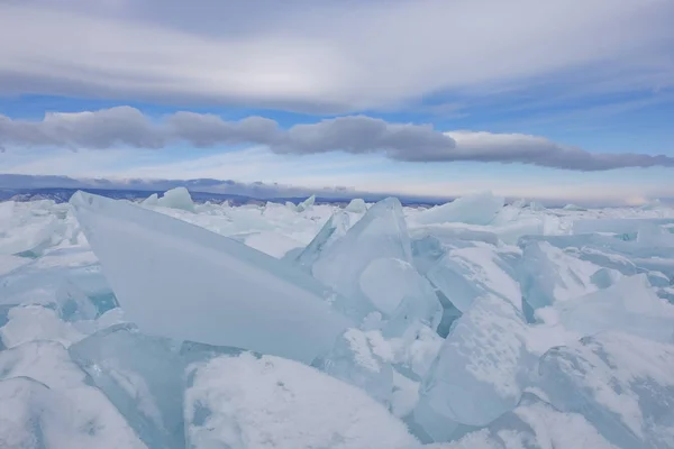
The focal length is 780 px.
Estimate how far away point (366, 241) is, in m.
4.46
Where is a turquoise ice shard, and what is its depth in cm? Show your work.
Position in the image: (206, 284)
Edge pixels: (71, 203), (334, 340)
Apparent span = sqrt((334 - 71)^2 + (340 - 203)^2) = 297 px
Real span ≈ 130.0 cm
Distance from the camera = focal length * real span / apparent span = 780 * 130.0 / 297 = 341.4 cm
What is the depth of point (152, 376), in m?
3.14
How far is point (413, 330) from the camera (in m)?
3.86
